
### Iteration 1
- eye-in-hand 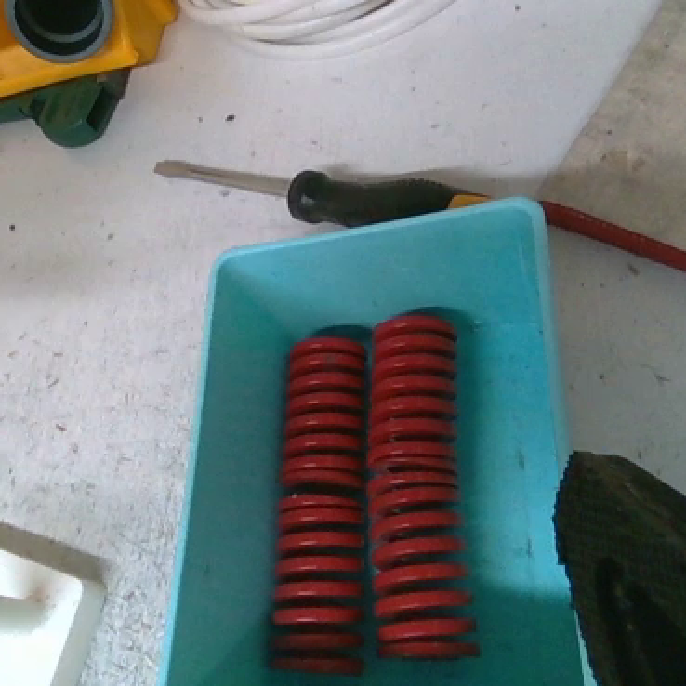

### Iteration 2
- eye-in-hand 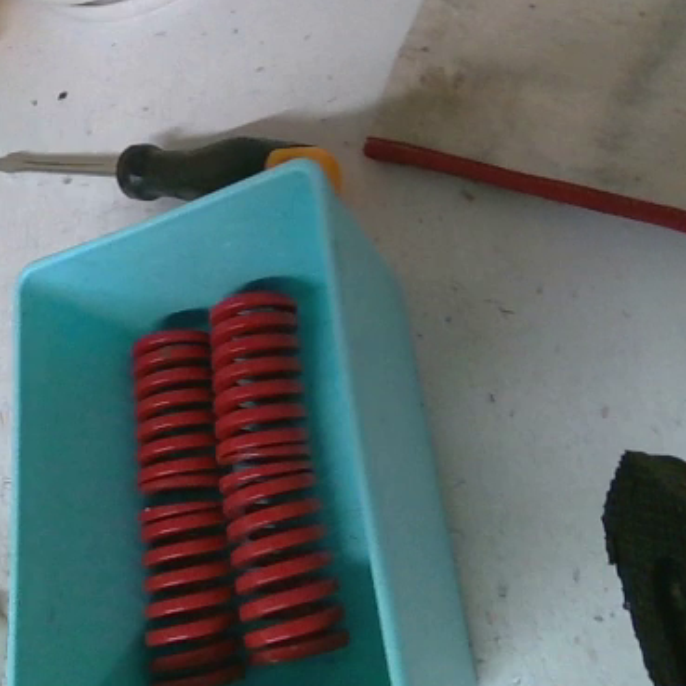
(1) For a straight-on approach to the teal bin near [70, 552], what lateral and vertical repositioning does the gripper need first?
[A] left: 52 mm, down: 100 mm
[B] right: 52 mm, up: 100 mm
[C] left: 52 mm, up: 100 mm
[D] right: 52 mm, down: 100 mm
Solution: [A] left: 52 mm, down: 100 mm
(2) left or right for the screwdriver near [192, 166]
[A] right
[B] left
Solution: [B] left
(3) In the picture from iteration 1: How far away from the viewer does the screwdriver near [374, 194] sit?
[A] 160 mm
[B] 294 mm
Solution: [B] 294 mm
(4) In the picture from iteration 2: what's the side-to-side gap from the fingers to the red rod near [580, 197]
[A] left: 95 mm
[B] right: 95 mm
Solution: [B] right: 95 mm
